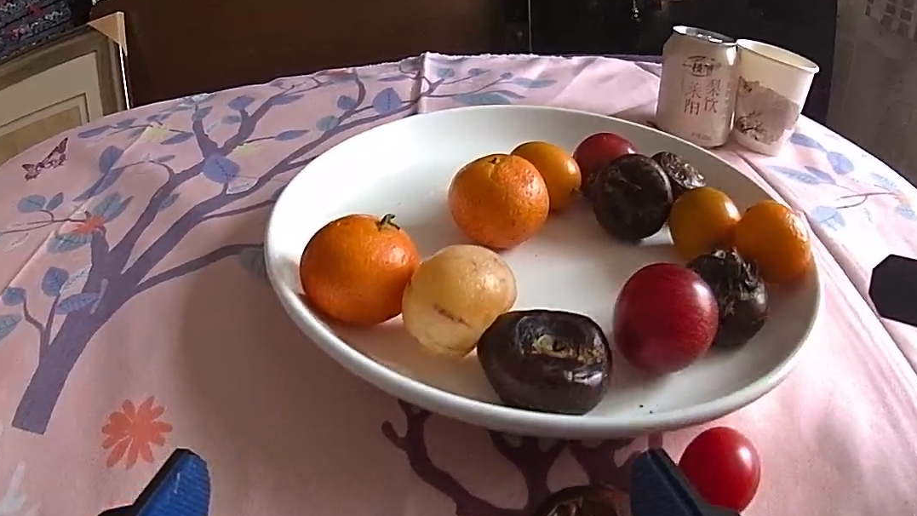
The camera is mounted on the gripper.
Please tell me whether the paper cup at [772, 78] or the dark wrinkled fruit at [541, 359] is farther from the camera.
The paper cup.

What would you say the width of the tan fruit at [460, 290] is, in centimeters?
3.9 centimeters.

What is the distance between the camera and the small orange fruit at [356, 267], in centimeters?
18.2 centimeters.

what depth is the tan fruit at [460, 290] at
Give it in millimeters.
167 millimeters.

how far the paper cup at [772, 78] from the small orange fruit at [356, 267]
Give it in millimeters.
357 millimeters.

